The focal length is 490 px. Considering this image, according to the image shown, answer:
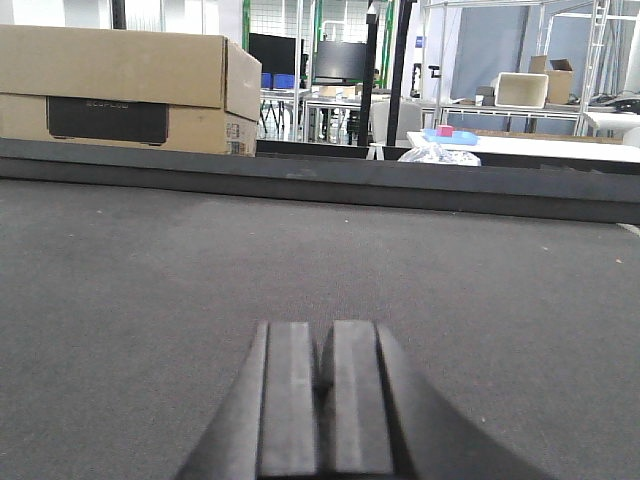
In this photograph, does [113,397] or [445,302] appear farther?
[445,302]

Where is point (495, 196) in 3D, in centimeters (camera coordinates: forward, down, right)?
(88.8, -5.1, 31.4)

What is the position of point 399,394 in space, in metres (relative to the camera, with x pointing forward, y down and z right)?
(0.088, 0.030, 0.014)

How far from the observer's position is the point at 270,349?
10.0 centimetres

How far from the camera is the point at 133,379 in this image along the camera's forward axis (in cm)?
38.7

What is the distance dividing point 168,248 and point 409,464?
0.628m

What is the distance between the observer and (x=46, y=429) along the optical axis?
0.330 metres

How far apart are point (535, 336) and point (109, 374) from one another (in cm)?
38.4

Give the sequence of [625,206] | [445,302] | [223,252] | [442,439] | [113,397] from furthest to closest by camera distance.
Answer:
1. [625,206]
2. [223,252]
3. [445,302]
4. [113,397]
5. [442,439]

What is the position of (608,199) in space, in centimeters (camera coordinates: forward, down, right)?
(87.6, -4.5, 50.5)

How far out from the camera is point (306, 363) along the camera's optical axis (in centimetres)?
9.5

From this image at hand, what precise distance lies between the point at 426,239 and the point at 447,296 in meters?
0.194

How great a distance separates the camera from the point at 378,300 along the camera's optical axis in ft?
1.774

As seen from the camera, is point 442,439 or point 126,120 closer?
point 442,439

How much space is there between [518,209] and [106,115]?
78.4 cm

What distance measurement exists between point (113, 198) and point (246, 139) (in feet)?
1.001

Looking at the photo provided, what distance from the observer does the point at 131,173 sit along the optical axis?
0.954 meters

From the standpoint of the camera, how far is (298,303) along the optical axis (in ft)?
1.723

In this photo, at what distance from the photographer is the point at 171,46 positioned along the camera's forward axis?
911 mm

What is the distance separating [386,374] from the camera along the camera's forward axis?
0.093m

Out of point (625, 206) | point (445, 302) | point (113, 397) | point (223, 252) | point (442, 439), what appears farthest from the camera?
point (625, 206)

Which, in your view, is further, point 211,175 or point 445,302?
point 211,175

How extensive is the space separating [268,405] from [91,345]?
397 mm
